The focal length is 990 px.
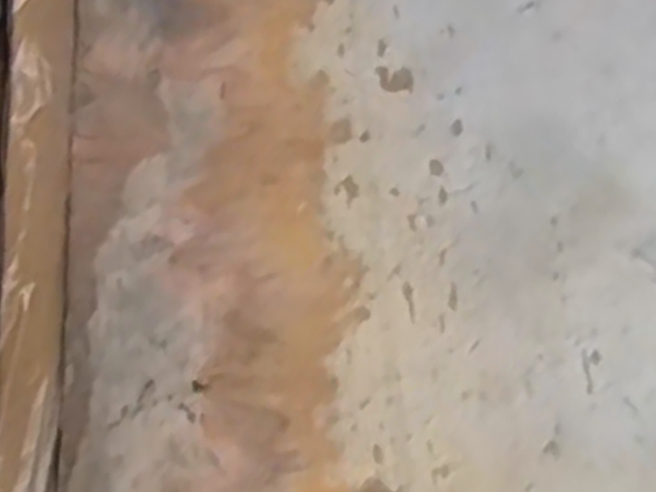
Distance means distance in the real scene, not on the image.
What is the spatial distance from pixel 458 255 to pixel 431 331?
45 millimetres

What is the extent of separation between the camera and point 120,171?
55.9cm

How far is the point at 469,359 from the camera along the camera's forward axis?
0.525m

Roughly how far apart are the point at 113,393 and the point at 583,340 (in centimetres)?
24.6

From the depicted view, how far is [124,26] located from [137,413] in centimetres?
23.5

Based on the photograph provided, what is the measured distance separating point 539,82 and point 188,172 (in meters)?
0.209

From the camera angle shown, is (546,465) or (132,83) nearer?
(546,465)

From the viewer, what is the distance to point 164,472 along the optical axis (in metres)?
0.508

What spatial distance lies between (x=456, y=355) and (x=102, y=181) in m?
0.218

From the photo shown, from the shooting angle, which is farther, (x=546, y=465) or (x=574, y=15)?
(x=574, y=15)

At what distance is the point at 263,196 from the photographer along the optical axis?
55.5cm

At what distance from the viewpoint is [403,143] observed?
0.565 m

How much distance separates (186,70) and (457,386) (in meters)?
0.240

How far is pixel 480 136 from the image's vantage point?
0.565 metres

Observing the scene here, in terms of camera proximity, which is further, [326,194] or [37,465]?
[326,194]

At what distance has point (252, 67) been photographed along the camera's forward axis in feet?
1.904

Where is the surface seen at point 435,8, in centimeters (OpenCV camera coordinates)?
(6.5, -14.5, 59.3)

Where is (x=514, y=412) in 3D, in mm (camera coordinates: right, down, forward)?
(93, 82, 517)

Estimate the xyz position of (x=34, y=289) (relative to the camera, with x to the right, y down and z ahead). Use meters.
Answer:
(-0.156, 0.023, 0.517)

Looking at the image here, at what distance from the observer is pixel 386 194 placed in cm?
55.4

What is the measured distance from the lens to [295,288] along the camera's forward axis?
0.537 m
